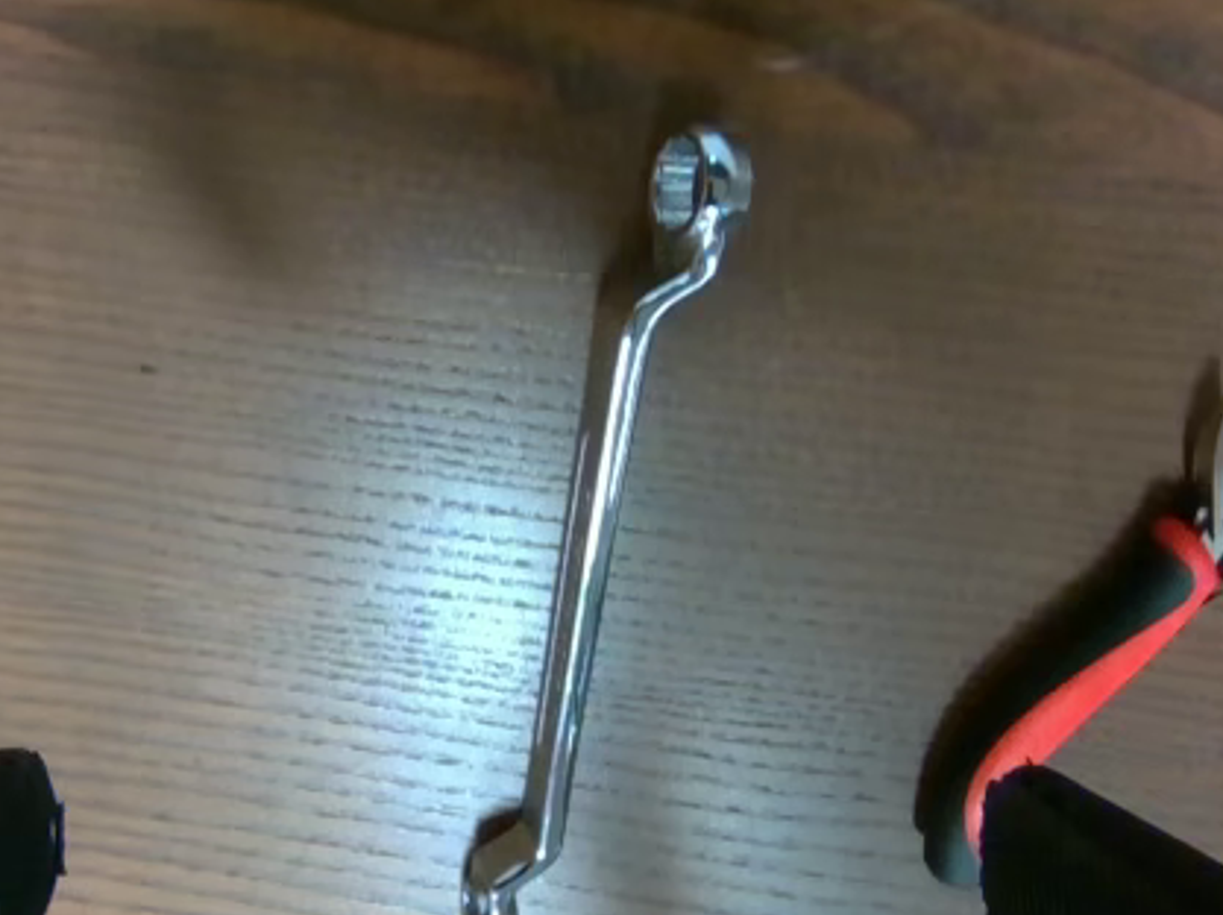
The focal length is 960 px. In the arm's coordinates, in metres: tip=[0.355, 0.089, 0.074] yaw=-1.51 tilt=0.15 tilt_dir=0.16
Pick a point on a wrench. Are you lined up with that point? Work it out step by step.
Wrench: at (702, 165)
Going straight down, the gripper lands at: (525, 515)
Offset right in the picture ~ 0.027 m
Offset up in the picture ~ 0.062 m
Picture right, in the arm's axes = (cos(yaw), sin(yaw)) = (cos(-1.51), sin(-1.51)) = (0.061, -0.998)
Picture up, in the arm's axes = (-sin(yaw), cos(yaw)) = (0.998, 0.061)
Move = offset right * picture right + offset up * picture up = 0.027 * (0.061, -0.998) + 0.062 * (0.998, 0.061) = (0.064, -0.023) m
New position = tip + move = (0.355, 0.089) + (0.064, -0.023) = (0.419, 0.066) m
Length of the move = sqrt(0.064**2 + (-0.023)**2) = 0.068 m
Lined up (within 0.02 m)? 0.068 >= 0.02, so no
